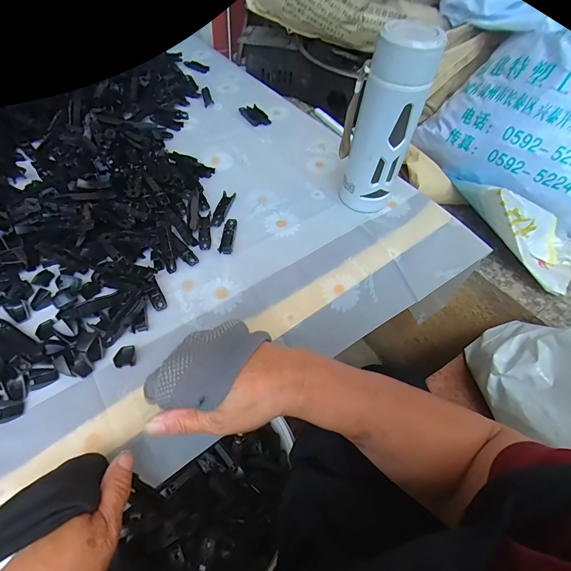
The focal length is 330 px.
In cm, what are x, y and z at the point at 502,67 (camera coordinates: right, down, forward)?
(37.4, -37.7, 57.4)

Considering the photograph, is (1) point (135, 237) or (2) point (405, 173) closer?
(1) point (135, 237)

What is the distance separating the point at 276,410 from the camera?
25.3 cm

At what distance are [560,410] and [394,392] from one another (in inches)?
8.79

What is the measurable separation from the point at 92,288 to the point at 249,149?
0.327 metres

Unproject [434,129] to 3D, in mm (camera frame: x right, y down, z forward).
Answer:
(287, -302, 641)

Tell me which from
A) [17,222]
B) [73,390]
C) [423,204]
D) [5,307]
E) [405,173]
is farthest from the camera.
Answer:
[405,173]

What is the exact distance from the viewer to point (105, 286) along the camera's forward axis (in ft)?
1.246

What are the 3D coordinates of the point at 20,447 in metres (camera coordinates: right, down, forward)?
(-0.232, 0.141, 0.290)

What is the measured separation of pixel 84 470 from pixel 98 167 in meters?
0.351

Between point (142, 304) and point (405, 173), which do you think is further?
point (405, 173)

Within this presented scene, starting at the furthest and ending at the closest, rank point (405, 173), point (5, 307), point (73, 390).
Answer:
point (405, 173), point (5, 307), point (73, 390)

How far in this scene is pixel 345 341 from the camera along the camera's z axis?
1.267 feet

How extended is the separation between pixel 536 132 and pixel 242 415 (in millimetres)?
625

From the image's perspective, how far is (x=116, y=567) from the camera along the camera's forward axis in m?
0.358

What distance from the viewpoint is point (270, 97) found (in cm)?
64.2

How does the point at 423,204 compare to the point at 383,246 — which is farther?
the point at 423,204

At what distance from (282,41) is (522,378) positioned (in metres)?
0.823

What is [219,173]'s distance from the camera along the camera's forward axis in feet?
1.676

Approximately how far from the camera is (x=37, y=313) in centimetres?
36.4

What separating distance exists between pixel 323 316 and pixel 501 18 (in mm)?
673

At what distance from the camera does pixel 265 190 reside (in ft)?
1.634

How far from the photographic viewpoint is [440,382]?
1.658 ft
